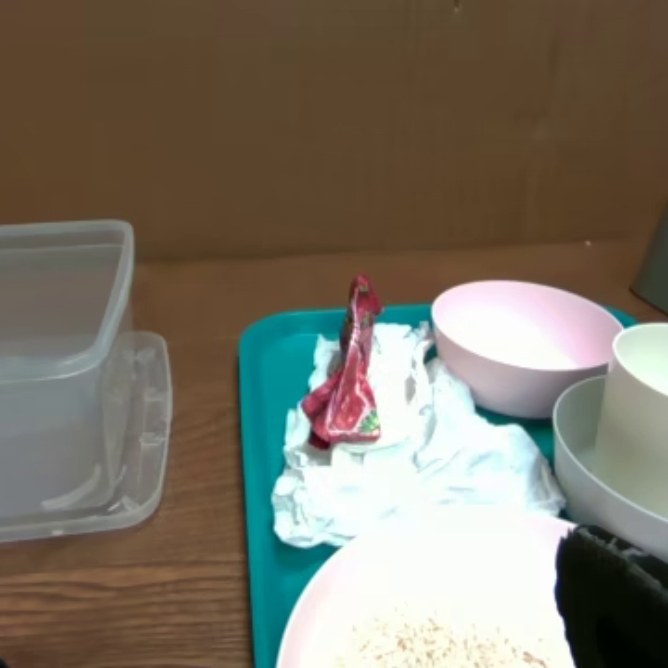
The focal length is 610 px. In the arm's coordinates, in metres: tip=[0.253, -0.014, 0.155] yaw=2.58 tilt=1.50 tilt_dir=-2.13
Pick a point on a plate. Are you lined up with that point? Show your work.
Plate: pixel (420, 603)
Spot straight below the gripper: below the picture
Error right in the picture ≈ 0.065 m
Error up in the picture ≈ 0.105 m
Picture right, in the arm's axes = (cos(yaw), sin(yaw)) = (cos(2.58), sin(2.58)) = (-0.846, 0.533)
Picture up, in the arm's axes = (-sin(yaw), cos(yaw)) = (-0.533, -0.846)
Move = error right × picture right + error up × picture up = 0.065 × (-0.846, 0.533) + 0.105 × (-0.533, -0.846) = (-0.111, -0.054) m
Target = tip + move = (0.253, -0.014) + (-0.111, -0.054) = (0.142, -0.068) m
Length of the move = √((-0.111)² + (-0.054)²) = 0.123 m
Lined up (within 0.02 m)? 0.123 ≥ 0.02, so no
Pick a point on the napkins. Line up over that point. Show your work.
Napkins: pixel (401, 446)
Spot straight below the gripper: below the picture
Error right in the picture ≈ 0.071 m
Error up in the picture ≈ 0.191 m
Picture right, in the arm's axes = (cos(yaw), sin(yaw)) = (cos(2.58), sin(2.58)) = (-0.846, 0.533)
Picture up, in the arm's axes = (-sin(yaw), cos(yaw)) = (-0.533, -0.846)
Move = error right × picture right + error up × picture up = 0.071 × (-0.846, 0.533) + 0.191 × (-0.533, -0.846) = (-0.162, -0.124) m
Target = tip + move = (0.253, -0.014) + (-0.162, -0.124) = (0.091, -0.138) m
Length of the move = √((-0.162)² + (-0.124)²) = 0.204 m
Lined up before moving (within 0.02 m)? 0.204 ≥ 0.02, so no
